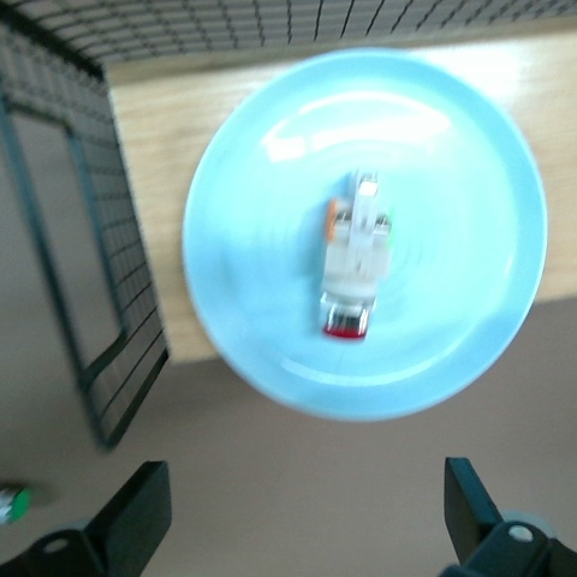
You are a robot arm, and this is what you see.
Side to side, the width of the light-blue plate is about 18 centimetres.
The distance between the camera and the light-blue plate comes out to 25 centimetres.
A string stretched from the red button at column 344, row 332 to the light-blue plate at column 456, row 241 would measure 8 centimetres.
